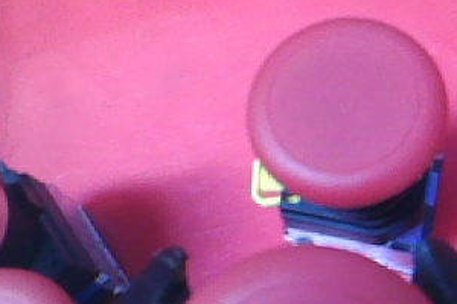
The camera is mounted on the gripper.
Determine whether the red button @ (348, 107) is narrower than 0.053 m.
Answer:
yes
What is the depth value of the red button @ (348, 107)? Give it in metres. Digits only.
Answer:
0.142
